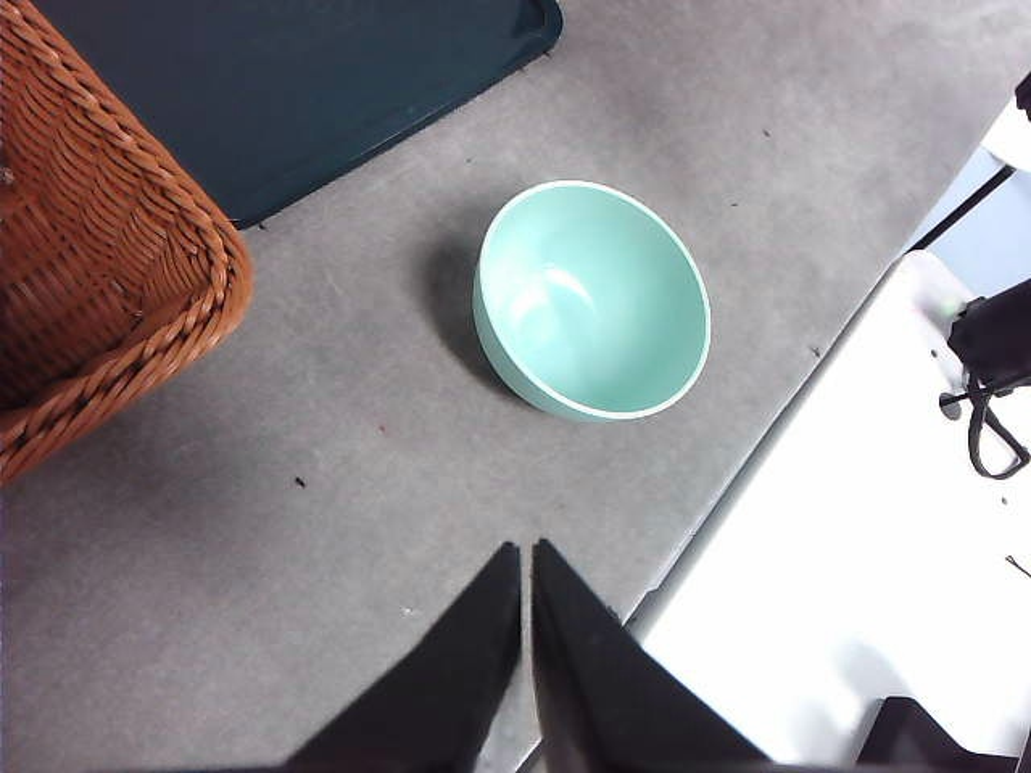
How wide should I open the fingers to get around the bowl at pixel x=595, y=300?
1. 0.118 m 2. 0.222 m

1

